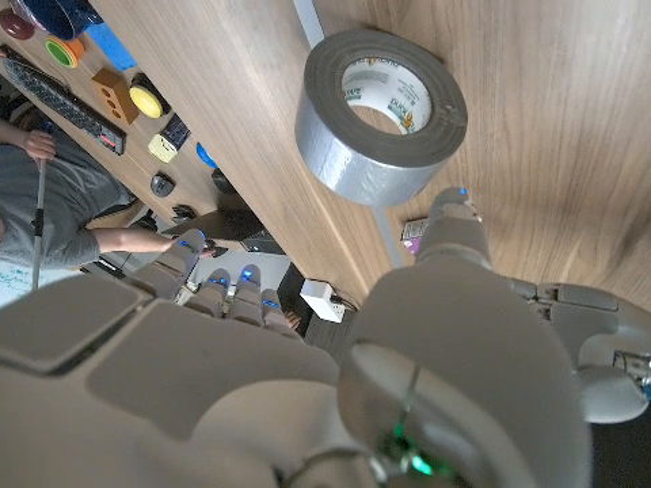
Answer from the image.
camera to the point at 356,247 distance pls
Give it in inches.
25.1 in
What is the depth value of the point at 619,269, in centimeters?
40.6 cm
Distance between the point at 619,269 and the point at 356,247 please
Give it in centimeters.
38.5 cm
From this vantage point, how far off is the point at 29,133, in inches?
41.2 in
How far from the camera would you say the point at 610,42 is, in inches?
9.3 in
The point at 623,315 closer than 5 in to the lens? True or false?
false
